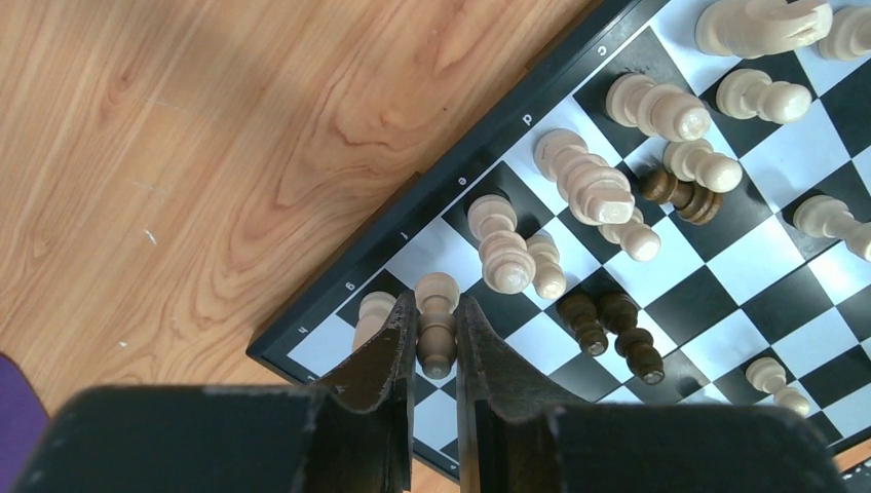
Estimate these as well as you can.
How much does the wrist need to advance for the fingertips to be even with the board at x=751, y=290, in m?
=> Still 0.03 m.
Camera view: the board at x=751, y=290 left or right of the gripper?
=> Should be right.
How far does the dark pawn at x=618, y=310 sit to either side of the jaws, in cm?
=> Looks like 7 cm to the right.
